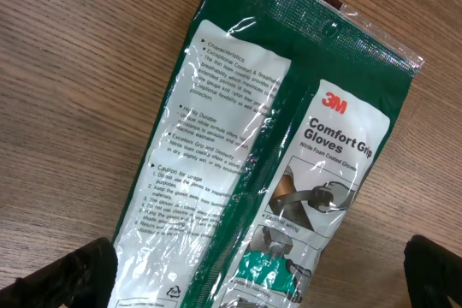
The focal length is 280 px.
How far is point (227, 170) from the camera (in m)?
0.155
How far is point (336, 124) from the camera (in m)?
0.164
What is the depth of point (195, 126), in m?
0.144
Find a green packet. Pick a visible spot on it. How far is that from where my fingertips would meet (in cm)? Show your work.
Where the fingertips would meet: at (257, 252), depth: about 9.5 cm
Green packet: at (293, 75), depth: about 15.2 cm
Forward = object depth - fingertip depth = 15.2 - 9.5 = 5.7 cm
Right of the fingertips: about 1.9 cm
Down from the fingertips: about -7.7 cm
Straight-line distance = sqrt(forward^2 + right^2 + down^2) = sqrt(5.7^2 + 1.9^2 + (-7.7)^2) = 9.8 cm
